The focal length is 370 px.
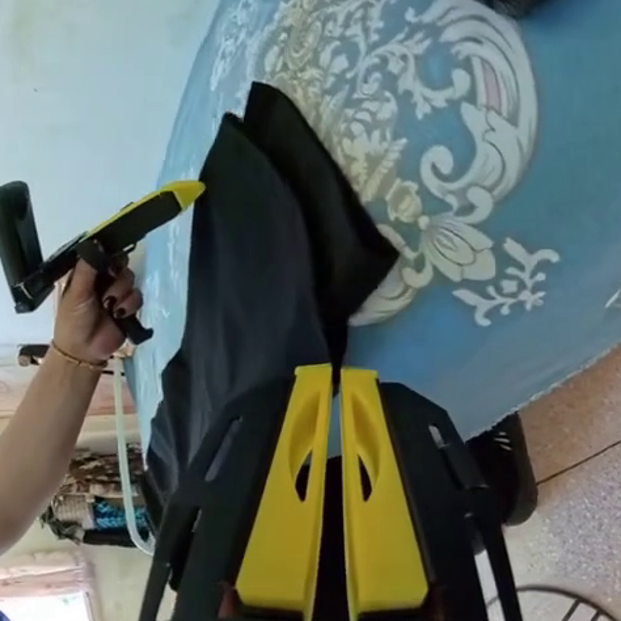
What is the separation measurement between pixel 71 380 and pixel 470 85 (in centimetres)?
40.0

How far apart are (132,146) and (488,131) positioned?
1056 millimetres

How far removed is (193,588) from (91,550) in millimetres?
3418

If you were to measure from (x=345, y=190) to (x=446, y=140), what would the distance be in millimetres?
70

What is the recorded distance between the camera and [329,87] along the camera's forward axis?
0.24 meters

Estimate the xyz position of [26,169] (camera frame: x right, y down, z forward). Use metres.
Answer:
(-0.804, -0.439, 0.853)

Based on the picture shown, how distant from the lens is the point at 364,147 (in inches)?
7.73

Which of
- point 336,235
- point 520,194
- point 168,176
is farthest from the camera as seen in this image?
point 168,176

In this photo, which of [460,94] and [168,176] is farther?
[168,176]

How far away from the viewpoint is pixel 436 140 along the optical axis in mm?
150

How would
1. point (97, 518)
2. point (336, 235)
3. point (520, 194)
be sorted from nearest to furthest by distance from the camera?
point (520, 194), point (336, 235), point (97, 518)

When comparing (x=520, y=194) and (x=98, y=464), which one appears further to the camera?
(x=98, y=464)

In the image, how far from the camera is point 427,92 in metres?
0.16

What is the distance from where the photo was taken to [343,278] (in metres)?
0.19

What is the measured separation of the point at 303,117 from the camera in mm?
267

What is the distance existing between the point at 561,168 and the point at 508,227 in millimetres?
34

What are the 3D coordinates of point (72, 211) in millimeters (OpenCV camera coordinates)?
(-739, -336, 1018)

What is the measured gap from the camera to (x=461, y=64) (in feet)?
0.45

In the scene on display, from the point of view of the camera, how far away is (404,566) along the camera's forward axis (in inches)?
2.18

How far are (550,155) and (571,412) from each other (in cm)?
55.8

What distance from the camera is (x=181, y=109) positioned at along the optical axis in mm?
827

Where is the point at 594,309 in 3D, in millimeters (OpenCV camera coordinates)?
(177, -8, 192)
